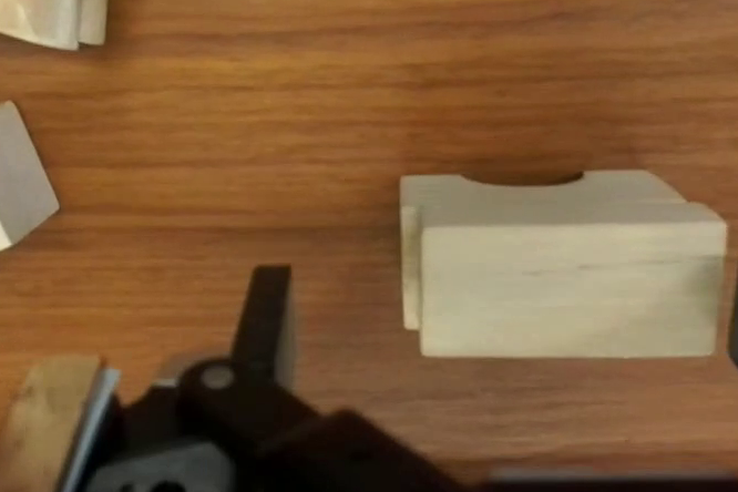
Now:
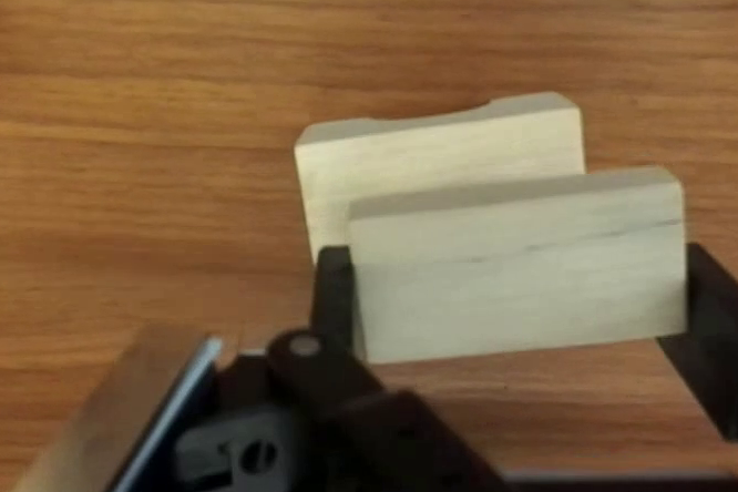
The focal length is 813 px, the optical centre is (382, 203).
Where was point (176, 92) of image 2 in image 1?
[295, 177]
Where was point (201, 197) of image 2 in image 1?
[322, 276]
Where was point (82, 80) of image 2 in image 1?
[202, 171]
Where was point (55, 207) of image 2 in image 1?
[179, 294]
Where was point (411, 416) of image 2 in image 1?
on the gripper
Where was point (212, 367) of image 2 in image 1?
on the gripper
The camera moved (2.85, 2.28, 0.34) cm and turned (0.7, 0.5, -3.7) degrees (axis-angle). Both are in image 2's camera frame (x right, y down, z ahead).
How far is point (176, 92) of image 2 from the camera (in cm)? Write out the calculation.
In image 1: (295, 177)
Lens distortion: small
Without the rotation = (295, 177) rotated by (-0.7, -0.5, 3.7) degrees = (289, 181)
Disparity in x = 289 - 176 = 113 px
Pixels from centre = 289 - 382 = -93 px
Depth = (focal length * move right - pixels from centre * move ahead) / disparity = (813 * 2.85 - (-93) * 0.34) / 113 = (2317.05 - (-31.62)) / 113 = 2348.67 / 113 = 20.8 cm
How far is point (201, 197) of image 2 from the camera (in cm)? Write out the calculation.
In image 1: (322, 276)
Lens distortion: small
Without the rotation = (322, 276) rotated by (-0.7, -0.5, 3.7) degrees = (310, 282)
Disparity in x = 310 - 201 = 109 px
Pixels from centre = 310 - 382 = -72 px
Depth = (focal length * move right - pixels from centre * move ahead) / disparity = (813 * 2.85 - (-72) * 0.34) / 109 = (2317.05 - (-24.48)) / 109 = 2341.53 / 109 = 21.5 cm
